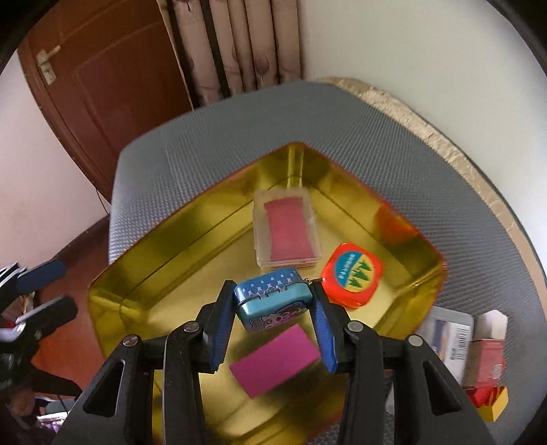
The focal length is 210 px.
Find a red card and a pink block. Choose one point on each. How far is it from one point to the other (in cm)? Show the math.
Red card: at (285, 231), depth ≈ 17.3 cm
Pink block: at (275, 359), depth ≈ 12.1 cm
Difference across the image ≈ 8.5 cm
Depth difference = 17.3 - 12.1 = 5.2 cm
Total distance = √(difference across the image² + depth difference²) = √(8.5² + 5.2²) = 10.0 cm
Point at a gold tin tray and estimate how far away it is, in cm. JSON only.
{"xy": [144, 274], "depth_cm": 15.2}
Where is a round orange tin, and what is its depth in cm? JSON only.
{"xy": [352, 276], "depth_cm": 14.2}
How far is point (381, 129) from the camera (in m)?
0.29
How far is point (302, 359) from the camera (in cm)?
12.1
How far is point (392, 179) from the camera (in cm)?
23.7
